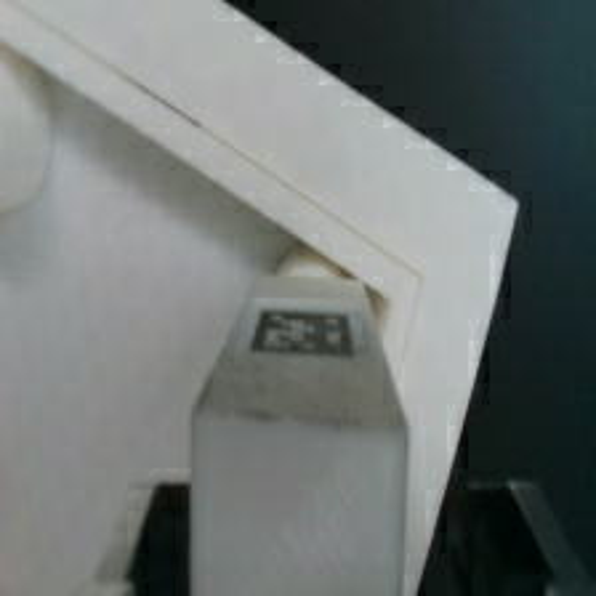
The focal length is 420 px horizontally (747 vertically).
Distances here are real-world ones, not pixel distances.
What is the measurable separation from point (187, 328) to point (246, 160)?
0.050 meters

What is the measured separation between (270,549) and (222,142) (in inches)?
3.02

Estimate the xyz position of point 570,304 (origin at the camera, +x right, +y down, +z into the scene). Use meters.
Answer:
(0.092, 0.002, 0.145)

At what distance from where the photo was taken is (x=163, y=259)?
150 mm

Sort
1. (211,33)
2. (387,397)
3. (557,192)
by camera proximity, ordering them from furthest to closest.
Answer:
(557,192), (211,33), (387,397)

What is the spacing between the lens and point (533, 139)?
141mm

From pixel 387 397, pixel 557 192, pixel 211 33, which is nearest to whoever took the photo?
pixel 387 397

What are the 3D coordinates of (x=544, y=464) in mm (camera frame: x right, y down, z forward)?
(87, 35, 152)

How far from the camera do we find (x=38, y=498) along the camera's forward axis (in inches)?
6.41

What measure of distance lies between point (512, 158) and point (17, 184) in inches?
6.42

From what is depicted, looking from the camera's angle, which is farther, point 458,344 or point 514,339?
point 514,339

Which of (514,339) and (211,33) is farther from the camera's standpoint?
(514,339)

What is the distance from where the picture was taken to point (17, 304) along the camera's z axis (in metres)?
0.155

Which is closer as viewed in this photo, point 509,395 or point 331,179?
point 331,179

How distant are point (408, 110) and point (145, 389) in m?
0.110

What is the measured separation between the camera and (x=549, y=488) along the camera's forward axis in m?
0.152

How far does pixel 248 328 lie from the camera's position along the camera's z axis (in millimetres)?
84

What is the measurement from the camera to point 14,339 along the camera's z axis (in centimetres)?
15.6

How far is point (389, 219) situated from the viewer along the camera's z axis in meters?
0.119

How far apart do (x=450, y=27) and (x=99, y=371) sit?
0.463 feet

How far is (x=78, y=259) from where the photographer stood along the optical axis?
15.2 centimetres

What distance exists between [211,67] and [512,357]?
11.5 centimetres

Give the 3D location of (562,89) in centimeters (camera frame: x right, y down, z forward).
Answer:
(8.6, -3.8, 13.8)
